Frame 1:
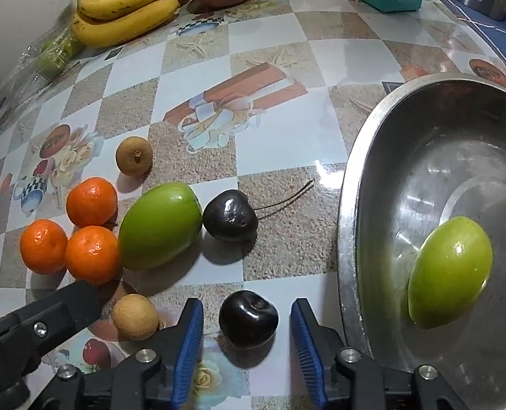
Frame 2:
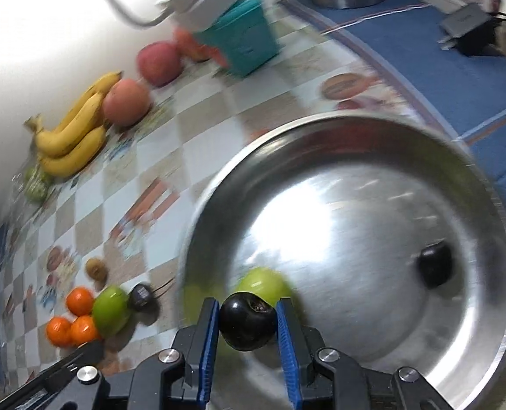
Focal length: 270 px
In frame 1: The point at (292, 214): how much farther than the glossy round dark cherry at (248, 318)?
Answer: 3.7 centimetres
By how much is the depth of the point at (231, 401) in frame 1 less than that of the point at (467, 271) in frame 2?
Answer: 2.2 centimetres
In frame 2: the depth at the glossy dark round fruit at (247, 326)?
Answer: 10.6 centimetres
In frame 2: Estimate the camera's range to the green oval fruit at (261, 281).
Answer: 15.5 centimetres
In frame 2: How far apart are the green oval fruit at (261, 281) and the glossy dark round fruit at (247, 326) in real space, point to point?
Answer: 5.1 centimetres
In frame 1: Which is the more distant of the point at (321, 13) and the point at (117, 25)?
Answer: The point at (117, 25)
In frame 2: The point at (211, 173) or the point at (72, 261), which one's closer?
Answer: The point at (211, 173)
